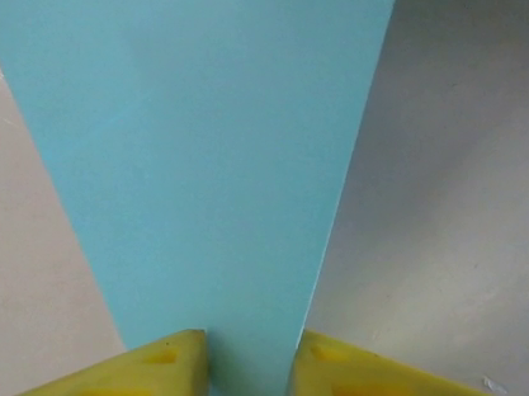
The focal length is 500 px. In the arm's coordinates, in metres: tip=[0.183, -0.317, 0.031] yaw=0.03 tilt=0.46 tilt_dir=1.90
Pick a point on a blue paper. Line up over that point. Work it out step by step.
Blue paper: at (185, 18)
Spot straight below the gripper: (249, 340)
Error right in the picture ≈ -0.014 m
Error up in the picture ≈ 0.067 m
Picture right, in the arm's axes = (cos(yaw), sin(yaw)) = (cos(0.03), sin(0.03)) = (1.000, 0.030)
Picture up, in the arm's axes = (-sin(yaw), cos(yaw)) = (-0.030, 1.000)
Move = error right × picture right + error up × picture up = -0.014 × (1.000, 0.030) + 0.067 × (-0.030, 1.000) = (-0.016, 0.067) m
Goal = tip + move = (0.183, -0.317) + (-0.016, 0.067) = (0.167, -0.250) m
Length of the move = √((-0.016)² + 0.067²) = 0.069 m
Already lined up (within 0.02 m)? 0.069 ≥ 0.02, so no
